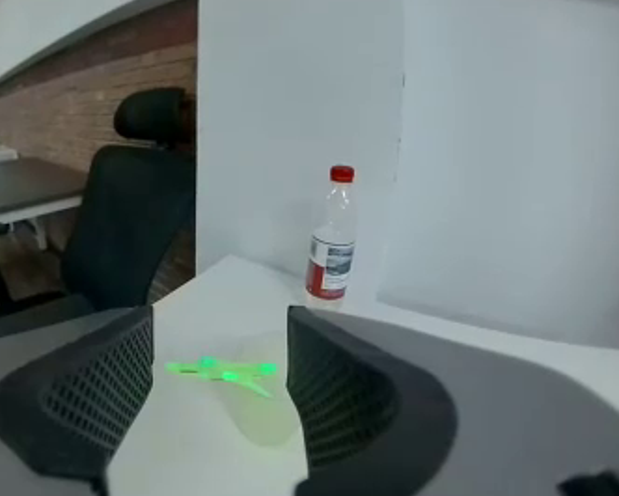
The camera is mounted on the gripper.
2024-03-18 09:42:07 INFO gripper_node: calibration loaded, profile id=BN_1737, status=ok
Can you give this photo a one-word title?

Bottle

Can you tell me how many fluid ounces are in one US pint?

16 US fluid ounces

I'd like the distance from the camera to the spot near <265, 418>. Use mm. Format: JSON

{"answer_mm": 292}

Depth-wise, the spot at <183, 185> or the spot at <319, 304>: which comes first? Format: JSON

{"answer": "spot at <319, 304>"}

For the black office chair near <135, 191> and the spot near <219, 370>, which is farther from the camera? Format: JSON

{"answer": "black office chair"}

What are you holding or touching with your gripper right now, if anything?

I don't appear to be holding or touching anything; my gripper is open.

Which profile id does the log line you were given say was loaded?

The log line gives the profile id as BN_1737.

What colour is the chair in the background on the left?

The chair is black.

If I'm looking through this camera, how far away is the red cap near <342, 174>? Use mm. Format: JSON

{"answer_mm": 360}

